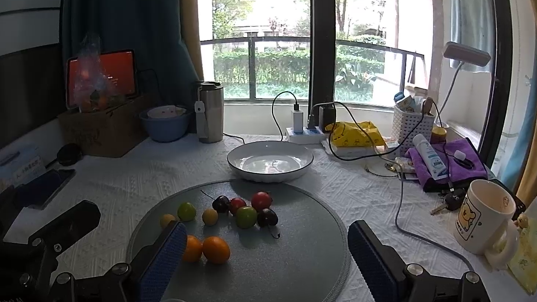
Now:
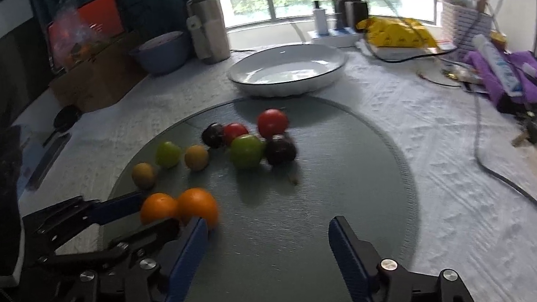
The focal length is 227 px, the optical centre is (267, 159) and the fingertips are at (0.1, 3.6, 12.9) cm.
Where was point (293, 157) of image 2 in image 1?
[275, 223]
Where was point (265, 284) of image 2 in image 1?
[260, 292]
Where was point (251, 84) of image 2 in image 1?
[245, 171]
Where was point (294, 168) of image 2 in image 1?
[275, 229]
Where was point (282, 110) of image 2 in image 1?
[268, 193]
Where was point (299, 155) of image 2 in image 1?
[278, 222]
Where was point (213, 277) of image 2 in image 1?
[228, 288]
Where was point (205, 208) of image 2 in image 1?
[224, 248]
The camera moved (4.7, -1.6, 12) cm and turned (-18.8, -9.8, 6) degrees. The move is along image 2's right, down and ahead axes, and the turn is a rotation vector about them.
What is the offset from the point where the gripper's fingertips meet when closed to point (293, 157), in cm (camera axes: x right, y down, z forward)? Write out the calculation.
In image 1: (275, 223)
Lens distortion: small
With the camera's turn undone = (275, 223) rotated by (18.8, 9.8, -6) degrees = (317, 144)
Disparity in x = 317 - 293 = 24 px
Pixels from centre = 317 - 267 = 50 px
Depth = (focal length · move right - pixels from centre · move ahead) / disparity = (227 · 4.7 - 50 · 12) / 24 = (1066.9 - 600) / 24 = 466.9 / 24 = 19.5 cm
Right of the camera = (x - centre x) · depth / focal length = (293 - 267) · 19.5 / 227 = 2.2 cm
Down from the camera = (y - centre y) · depth / focal length = (157 - 159) · 19.5 / 227 = -0.2 cm
From the fingertips = (right, down, depth) - fingertips = (2.2, -0.2, 19.5) - (0.1, 3.6, 12.9) = (2.1, -3.8, 6.6) cm
Is that point where the fingertips would close? no
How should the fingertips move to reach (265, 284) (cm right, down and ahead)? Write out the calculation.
In image 1: (260, 292)
Lens distortion: too large to triangulate
Estimated depth ≈ 13.1 cm
Right of the camera ≈ -0.1 cm
Down from the camera ≈ 8.1 cm
From the fingertips = (right, down, depth) - fingertips = (-0.1, 8.1, 13.1) - (0.1, 3.6, 12.9) = (-0.2, 4.5, 0.2) cm
Is that point where the fingertips would close? no
